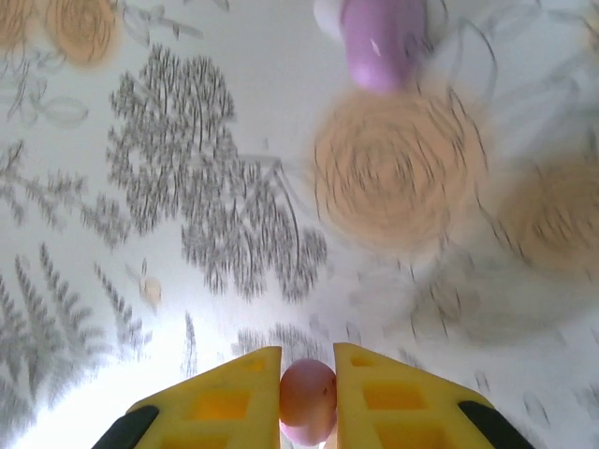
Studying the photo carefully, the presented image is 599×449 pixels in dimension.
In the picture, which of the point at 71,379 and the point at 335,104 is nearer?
the point at 335,104

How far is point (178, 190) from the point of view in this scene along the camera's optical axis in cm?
11.4

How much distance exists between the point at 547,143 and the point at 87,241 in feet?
0.481

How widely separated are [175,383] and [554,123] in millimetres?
142

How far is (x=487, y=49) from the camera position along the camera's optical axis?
0.076 meters

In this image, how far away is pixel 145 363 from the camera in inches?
5.50

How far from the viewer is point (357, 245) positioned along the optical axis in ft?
0.318

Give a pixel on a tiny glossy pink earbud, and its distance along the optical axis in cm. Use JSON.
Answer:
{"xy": [308, 405], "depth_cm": 8.6}

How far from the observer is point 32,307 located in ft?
0.521

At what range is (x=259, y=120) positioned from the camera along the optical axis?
0.324ft

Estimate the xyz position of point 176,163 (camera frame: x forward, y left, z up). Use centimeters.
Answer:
(11.2, 3.9, 1.9)

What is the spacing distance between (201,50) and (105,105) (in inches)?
1.60

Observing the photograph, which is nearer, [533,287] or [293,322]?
[533,287]

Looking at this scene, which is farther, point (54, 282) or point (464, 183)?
point (54, 282)

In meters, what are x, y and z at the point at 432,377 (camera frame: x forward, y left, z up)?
(0.072, -0.026, -0.030)

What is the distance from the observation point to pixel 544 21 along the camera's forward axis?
0.072m

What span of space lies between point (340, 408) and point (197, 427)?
24mm

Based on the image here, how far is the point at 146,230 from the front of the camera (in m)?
0.123
